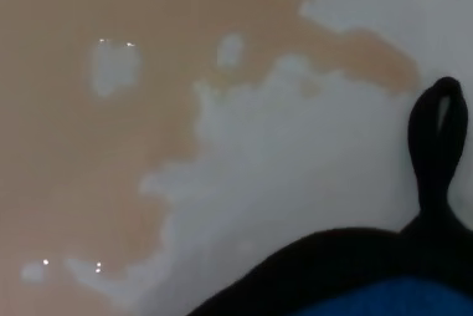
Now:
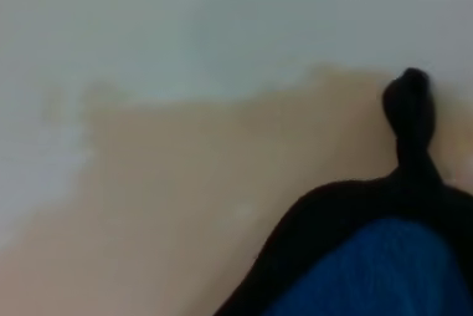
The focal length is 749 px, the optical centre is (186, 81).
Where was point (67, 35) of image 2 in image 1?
out of view
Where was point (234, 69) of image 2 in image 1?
out of view
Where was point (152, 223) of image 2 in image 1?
out of view
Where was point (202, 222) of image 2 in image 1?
out of view
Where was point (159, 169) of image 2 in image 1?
out of view
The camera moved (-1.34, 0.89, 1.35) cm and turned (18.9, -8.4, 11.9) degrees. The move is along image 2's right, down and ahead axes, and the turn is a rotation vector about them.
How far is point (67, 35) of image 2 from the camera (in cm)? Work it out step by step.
In image 1: out of view, so can't triangulate
Depth by eye ≈ 26.7 cm
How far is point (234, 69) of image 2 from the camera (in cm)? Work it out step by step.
In image 1: out of view, so can't triangulate
Depth by eye ≈ 24.4 cm
